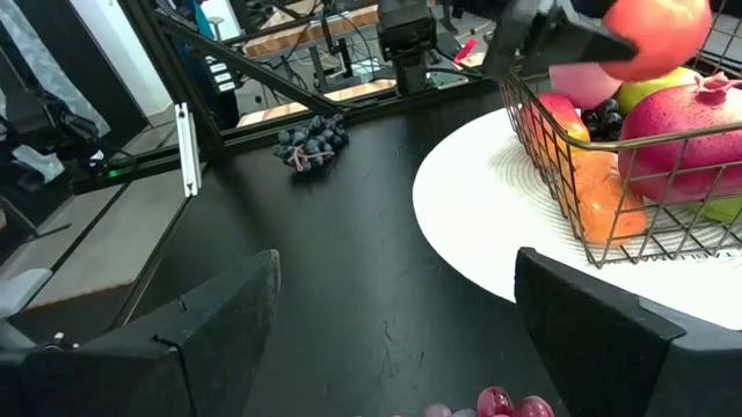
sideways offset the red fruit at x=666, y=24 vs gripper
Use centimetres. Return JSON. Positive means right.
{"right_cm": 20.1}
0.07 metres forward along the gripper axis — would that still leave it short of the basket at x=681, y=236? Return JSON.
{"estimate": true}
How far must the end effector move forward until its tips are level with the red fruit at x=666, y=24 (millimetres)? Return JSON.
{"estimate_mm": 198}
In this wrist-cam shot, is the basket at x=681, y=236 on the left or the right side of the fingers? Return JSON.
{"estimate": "right"}
